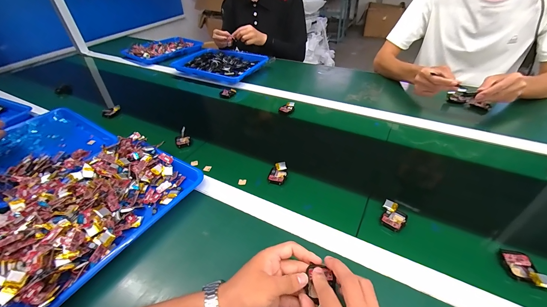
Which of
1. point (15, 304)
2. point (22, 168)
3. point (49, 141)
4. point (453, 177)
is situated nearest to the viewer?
point (15, 304)

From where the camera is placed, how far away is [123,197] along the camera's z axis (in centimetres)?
47.2

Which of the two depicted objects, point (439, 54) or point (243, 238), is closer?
point (243, 238)

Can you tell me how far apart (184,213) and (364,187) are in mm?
871

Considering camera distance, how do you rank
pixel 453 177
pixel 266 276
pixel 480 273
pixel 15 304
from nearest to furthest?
pixel 266 276, pixel 15 304, pixel 480 273, pixel 453 177

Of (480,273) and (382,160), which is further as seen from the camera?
(382,160)

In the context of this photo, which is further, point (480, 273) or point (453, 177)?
point (453, 177)

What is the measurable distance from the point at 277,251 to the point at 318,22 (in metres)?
1.705

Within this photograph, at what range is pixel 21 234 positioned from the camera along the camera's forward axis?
37.6 cm

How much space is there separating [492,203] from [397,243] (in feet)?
3.510

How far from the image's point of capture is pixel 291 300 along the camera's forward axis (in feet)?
1.059

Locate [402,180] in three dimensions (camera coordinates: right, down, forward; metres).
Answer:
(0.545, 0.113, 1.046)

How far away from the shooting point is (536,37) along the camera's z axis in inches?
27.90

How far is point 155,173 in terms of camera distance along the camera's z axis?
20.04 inches

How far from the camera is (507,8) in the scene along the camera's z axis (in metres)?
0.698

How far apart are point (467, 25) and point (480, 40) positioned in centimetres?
6.4

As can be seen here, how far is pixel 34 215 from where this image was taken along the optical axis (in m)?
0.418

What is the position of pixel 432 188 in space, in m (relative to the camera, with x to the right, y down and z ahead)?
(0.645, 0.144, 1.009)

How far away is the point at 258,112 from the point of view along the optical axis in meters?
1.264

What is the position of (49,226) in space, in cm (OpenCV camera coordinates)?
(-35.4, 11.5, 39.0)

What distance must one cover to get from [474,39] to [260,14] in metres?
0.786

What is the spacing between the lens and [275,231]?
0.430m

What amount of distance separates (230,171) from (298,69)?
1.682 feet
